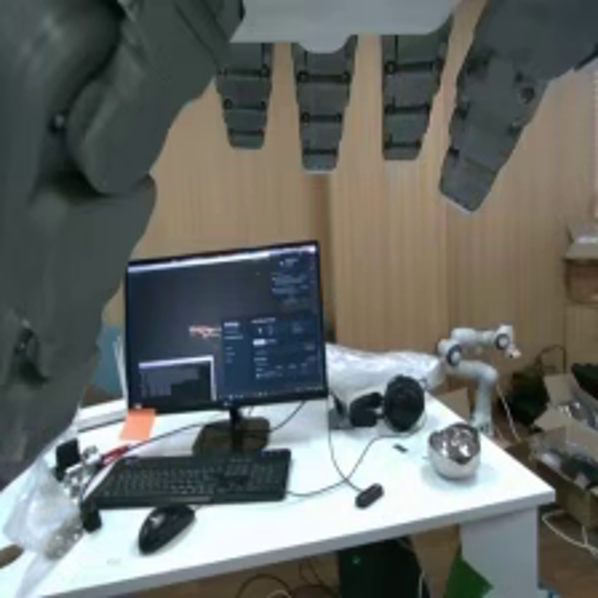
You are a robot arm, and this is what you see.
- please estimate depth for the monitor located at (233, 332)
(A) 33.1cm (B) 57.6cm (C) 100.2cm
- C
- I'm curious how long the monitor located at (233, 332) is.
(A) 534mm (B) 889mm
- A
